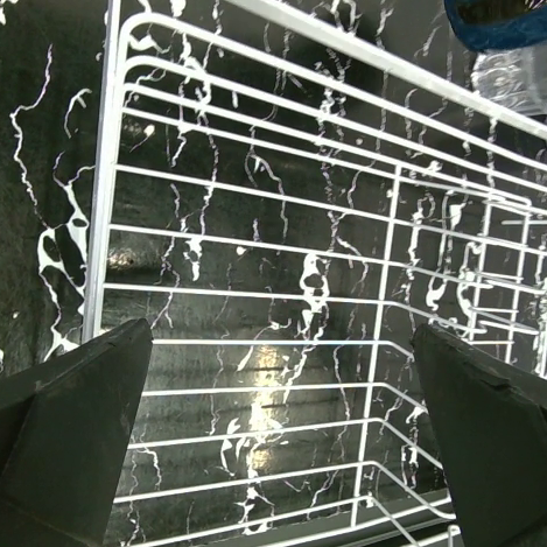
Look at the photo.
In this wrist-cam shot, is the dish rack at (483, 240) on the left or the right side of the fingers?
Right.
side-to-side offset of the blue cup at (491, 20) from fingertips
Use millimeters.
118 mm to the right.
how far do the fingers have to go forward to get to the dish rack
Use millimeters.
~152 mm.
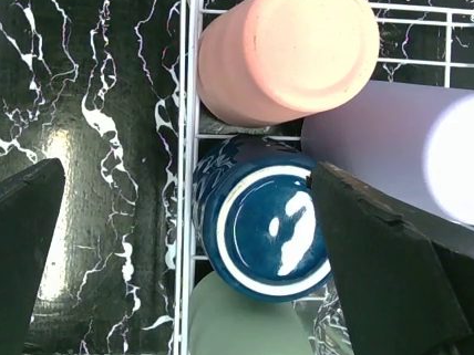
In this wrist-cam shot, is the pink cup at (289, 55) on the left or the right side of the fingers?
Right.
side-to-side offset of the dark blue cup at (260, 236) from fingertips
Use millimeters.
37 mm to the right.
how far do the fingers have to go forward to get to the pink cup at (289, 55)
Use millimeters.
~55 mm.
